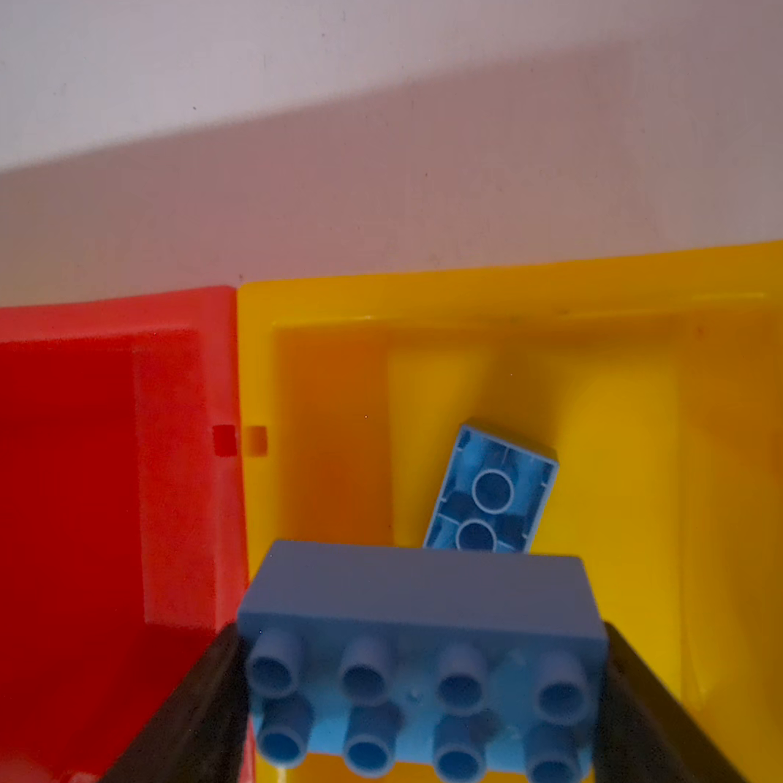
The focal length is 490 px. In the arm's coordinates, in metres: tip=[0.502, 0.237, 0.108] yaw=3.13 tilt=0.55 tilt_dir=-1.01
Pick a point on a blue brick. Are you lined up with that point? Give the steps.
Blue brick: pixel (419, 602)
Going straight down, the gripper lands at: (404, 650)
Error right in the picture ≈ 0.006 m
Error up in the picture ≈ 0.014 m
Picture right, in the arm's axes = (cos(yaw), sin(yaw)) = (cos(3.13), sin(3.13)) = (-1.000, 0.012)
Picture up, in the arm's axes = (-sin(yaw), cos(yaw)) = (-0.012, -1.000)
Move = error right × picture right + error up × picture up = 0.006 × (-1.000, 0.012) + 0.014 × (-0.012, -1.000) = (-0.006, -0.014) m
Goal = tip + move = (0.502, 0.237) + (-0.006, -0.014) = (0.496, 0.223) m
Length of the move = √((-0.006)² + (-0.014)²) = 0.015 m
Lined up (within 0.02 m)? 0.015 < 0.02, so yes
